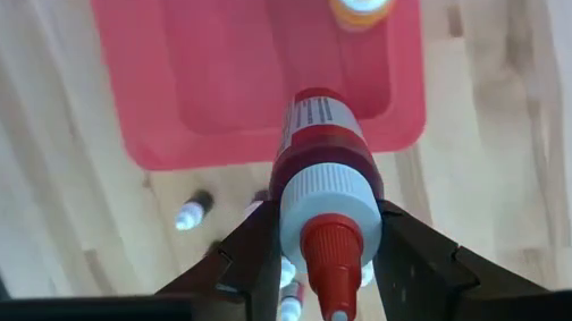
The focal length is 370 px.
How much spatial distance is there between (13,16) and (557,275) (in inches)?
18.87

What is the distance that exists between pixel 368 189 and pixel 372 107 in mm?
189

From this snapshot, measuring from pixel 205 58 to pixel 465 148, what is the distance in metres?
0.207

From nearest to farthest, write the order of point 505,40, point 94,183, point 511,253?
point 505,40
point 511,253
point 94,183

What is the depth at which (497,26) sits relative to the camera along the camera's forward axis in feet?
0.809

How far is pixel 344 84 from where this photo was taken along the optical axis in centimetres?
27.2

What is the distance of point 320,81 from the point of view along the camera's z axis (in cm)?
27.4

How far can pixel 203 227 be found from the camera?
12.60 inches

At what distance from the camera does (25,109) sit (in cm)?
31.6

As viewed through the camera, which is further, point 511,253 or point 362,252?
point 511,253

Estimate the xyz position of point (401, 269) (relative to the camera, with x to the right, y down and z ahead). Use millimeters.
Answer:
(27, 25, 85)

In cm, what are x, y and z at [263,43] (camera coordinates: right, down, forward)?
(-1.6, -8.7, 27.3)

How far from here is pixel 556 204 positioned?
0.886 ft

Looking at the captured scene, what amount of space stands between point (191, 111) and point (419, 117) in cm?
17.4

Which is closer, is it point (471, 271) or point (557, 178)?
point (471, 271)

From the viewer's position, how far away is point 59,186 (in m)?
0.331

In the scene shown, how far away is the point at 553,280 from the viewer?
0.285 meters

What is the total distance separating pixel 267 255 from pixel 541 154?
10.66 inches

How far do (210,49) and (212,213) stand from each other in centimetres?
13.4

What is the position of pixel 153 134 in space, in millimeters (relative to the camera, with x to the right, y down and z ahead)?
(-98, -19, 276)

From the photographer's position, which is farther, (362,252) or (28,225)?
(28,225)

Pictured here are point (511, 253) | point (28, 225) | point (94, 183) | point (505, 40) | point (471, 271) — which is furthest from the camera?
point (28, 225)

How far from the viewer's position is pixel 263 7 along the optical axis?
0.267 m
